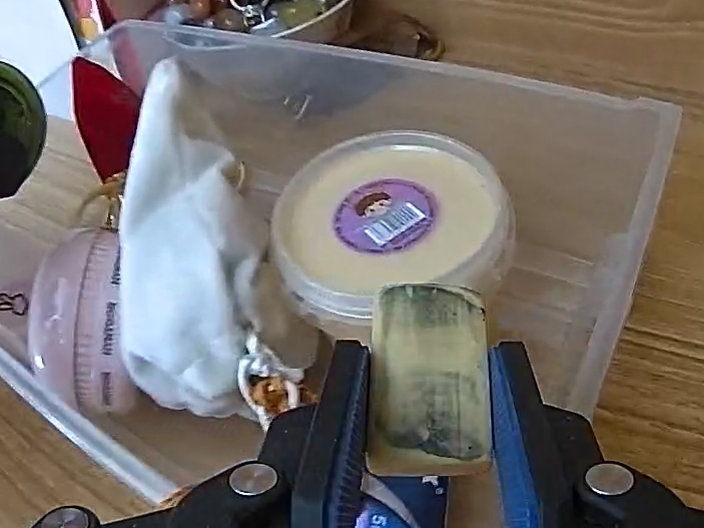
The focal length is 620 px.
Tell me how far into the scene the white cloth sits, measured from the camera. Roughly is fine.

15 cm

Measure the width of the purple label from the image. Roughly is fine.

3 cm

